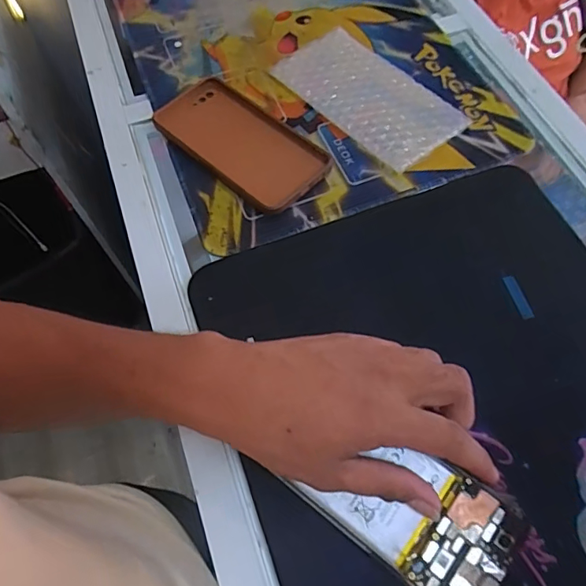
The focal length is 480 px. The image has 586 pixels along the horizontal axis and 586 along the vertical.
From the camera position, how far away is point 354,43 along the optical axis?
45.8 cm

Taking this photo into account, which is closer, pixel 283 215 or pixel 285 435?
pixel 285 435

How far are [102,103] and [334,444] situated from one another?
39.0cm

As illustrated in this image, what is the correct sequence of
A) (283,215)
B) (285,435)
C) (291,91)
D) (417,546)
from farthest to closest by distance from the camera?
(291,91)
(283,215)
(417,546)
(285,435)

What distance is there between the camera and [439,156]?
413 millimetres

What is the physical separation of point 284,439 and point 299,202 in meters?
0.206

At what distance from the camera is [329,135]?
419mm

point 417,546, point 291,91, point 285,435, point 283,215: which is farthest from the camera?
point 291,91

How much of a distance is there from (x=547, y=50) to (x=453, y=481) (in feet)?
2.644

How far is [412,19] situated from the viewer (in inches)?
19.06

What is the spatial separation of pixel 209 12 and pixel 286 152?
200mm

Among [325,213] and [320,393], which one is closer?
[320,393]

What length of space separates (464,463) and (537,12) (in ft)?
2.650

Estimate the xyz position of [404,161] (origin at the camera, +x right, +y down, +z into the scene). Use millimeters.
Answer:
(96, -113, 409)

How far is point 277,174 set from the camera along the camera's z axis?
1.383 ft

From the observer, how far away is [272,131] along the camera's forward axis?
0.430 meters

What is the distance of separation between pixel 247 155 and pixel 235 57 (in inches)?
4.53

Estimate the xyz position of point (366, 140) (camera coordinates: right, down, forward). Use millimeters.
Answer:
(64, -132, 414)

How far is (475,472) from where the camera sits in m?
0.272

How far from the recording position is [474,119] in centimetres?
41.7

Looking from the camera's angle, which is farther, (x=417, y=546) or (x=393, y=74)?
(x=393, y=74)

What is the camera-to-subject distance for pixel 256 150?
42.8 cm

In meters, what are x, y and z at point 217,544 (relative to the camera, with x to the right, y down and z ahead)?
(-0.045, 0.151, 0.285)
